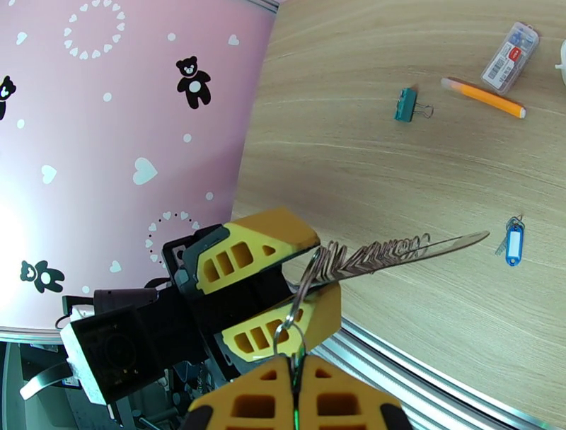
What's the distance from my viewpoint to the blue key located at [513, 246], in centimeters?

It's about 27.4 cm away.

Quick one: depth of the orange pen located at [484, 97], in centimeters?

The camera is 29.7 cm from the orange pen located at [484, 97].

Does the surface at [114, 139] or the teal binder clip located at [405, 105] sit farther from the camera?

The surface at [114, 139], it's more distant.

Give the depth of the surface at [74, 286] relative to the camera. (Unit: centimeters)

Close to 61.9 cm.

Depth of the surface at [311, 167] from the viewer, in centimeters?

I'd estimate 56.2 cm.

I need the actual distance from the teal binder clip located at [405, 105] to the orange pen located at [484, 97], not the on-screen one. (Unit: centimeters)

Roughly 12.7 cm in a straight line.

Let me know the depth of the surface at [98, 271]. (Unit: centimeters)

Maybe 66.2 cm.

